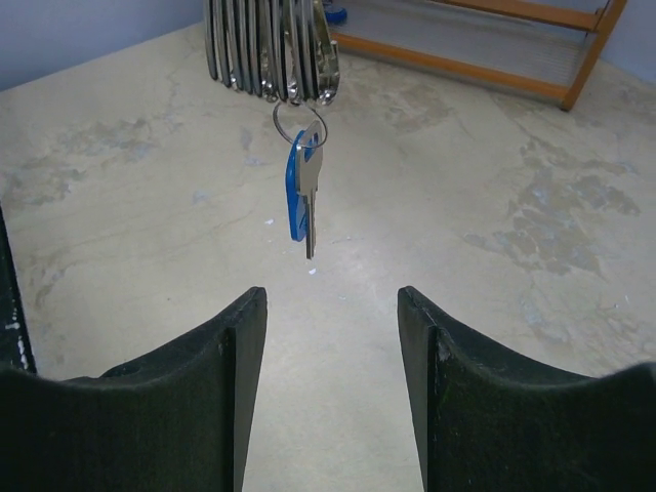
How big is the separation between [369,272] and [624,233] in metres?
0.24

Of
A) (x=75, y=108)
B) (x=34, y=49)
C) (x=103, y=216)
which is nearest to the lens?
(x=103, y=216)

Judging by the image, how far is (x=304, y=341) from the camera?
0.32m

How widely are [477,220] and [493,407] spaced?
34.3 centimetres

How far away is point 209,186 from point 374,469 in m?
0.31

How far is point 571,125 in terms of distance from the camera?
446 millimetres

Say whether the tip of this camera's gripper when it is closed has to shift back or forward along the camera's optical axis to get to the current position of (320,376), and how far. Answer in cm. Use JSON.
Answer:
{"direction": "forward", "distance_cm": 15.6}

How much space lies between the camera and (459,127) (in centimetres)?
45.2

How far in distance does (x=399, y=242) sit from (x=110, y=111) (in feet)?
1.33

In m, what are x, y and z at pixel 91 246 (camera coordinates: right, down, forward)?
(-0.235, -0.005, 0.386)

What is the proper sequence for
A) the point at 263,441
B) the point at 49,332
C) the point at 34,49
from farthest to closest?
the point at 34,49, the point at 49,332, the point at 263,441

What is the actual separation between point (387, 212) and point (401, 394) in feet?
0.56

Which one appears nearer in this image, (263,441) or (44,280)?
(263,441)

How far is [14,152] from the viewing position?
18.42 inches

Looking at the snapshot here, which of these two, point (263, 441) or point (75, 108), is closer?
point (263, 441)

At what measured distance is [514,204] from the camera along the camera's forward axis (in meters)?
0.39

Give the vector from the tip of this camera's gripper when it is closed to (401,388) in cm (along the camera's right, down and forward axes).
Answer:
(5.0, 8.6, 14.9)

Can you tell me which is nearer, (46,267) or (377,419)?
(377,419)

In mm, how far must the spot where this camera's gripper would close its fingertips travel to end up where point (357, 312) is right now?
189

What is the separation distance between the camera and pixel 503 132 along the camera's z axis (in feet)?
1.46

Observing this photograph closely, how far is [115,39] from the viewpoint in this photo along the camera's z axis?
0.59 meters

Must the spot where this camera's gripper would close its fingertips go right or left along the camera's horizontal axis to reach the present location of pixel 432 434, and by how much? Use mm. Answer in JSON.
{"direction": "right", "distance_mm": 25}

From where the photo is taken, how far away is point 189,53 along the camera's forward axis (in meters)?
0.57

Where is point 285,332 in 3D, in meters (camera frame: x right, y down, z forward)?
(-0.040, 0.066, 0.328)

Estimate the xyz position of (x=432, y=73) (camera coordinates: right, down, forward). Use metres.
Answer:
(0.124, -0.226, 0.509)

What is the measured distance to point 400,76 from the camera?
1.678ft

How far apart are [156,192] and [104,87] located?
0.23 meters
